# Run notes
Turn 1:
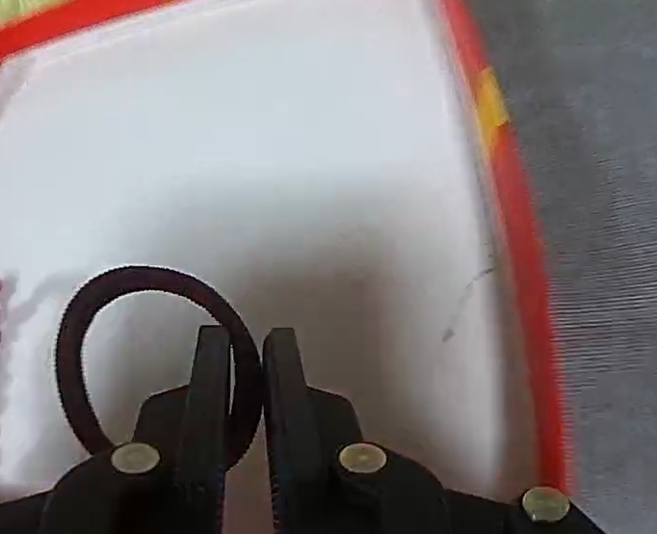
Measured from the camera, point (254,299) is 7.1 in away.
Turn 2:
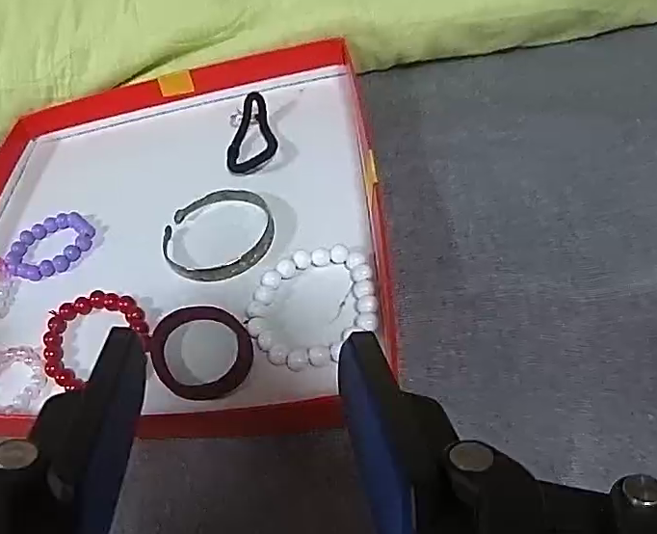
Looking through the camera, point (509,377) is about 9.6 in away.
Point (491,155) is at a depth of 13.1 in.
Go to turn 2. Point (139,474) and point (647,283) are 9.8 in apart.
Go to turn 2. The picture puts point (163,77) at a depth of 15.7 in.
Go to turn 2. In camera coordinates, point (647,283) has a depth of 10.2 in.
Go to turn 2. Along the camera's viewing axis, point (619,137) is 12.8 in out.
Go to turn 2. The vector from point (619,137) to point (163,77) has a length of 12.4 in.
